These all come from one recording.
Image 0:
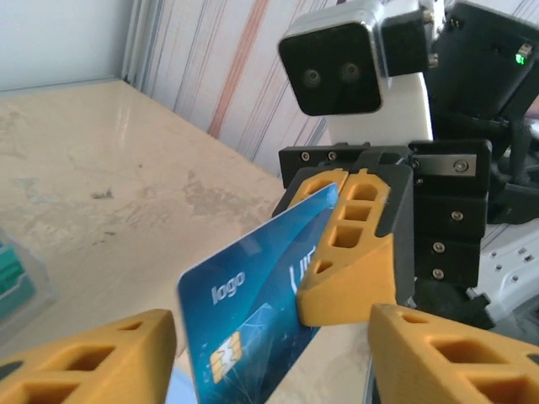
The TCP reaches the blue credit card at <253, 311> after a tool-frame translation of 0.5cm left, 0.2cm up and 0.0cm forward.
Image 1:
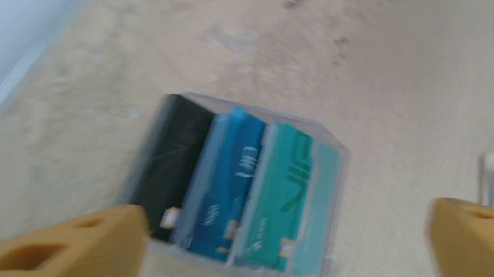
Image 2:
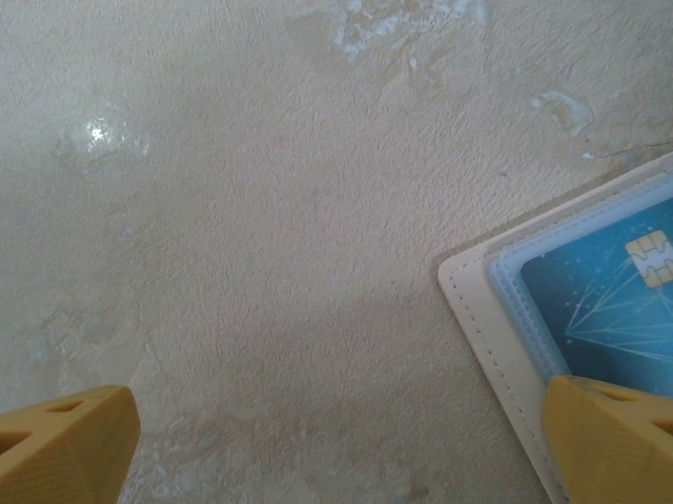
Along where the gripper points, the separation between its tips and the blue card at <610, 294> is 1.0cm.
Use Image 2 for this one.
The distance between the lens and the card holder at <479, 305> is 10.2cm.
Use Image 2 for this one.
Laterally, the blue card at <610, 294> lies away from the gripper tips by 6.3cm right.
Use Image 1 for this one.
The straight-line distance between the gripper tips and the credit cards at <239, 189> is 13.4cm.
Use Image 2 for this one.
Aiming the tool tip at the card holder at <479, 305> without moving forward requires 3.6cm right and 1.5cm up.
